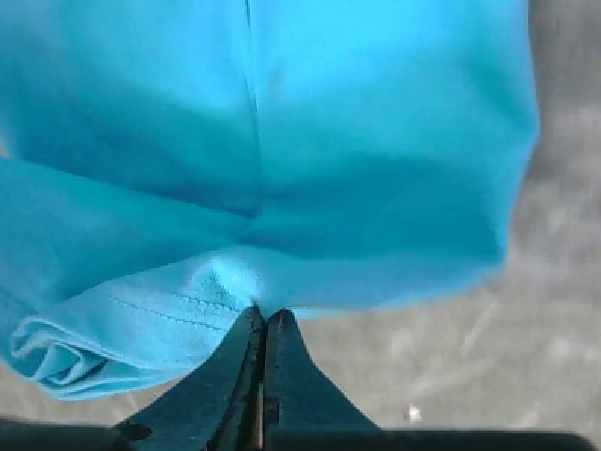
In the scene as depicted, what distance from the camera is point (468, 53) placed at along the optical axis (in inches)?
7.28

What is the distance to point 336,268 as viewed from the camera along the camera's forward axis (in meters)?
0.187

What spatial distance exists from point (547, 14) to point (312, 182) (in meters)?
0.092

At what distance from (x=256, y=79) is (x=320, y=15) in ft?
0.100

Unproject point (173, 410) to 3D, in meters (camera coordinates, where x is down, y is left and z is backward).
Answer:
(0.026, 0.018, -0.083)

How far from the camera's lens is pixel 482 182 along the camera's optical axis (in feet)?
0.660

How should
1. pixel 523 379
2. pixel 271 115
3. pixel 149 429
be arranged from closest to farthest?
pixel 149 429 → pixel 271 115 → pixel 523 379

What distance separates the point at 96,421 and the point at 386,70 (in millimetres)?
282

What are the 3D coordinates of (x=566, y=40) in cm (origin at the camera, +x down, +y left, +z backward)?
(-5.7, -8.1, -18.5)

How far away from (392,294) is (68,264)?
10.8cm

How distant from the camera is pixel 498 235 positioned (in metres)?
0.204

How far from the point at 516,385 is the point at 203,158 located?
0.172 metres

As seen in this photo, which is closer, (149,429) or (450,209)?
(149,429)

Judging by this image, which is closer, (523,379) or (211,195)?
(211,195)

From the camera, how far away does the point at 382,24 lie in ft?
0.615

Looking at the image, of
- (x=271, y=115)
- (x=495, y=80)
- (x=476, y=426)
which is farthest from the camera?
(x=476, y=426)

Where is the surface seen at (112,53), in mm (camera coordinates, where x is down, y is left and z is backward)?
(-61, 66, -211)

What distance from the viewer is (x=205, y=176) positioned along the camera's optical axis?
0.742 ft

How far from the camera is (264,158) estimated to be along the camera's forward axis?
0.218 m

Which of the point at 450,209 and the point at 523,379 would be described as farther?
the point at 523,379

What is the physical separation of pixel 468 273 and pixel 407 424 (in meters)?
0.127

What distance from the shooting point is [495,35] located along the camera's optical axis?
0.179 meters

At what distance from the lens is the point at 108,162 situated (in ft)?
0.763
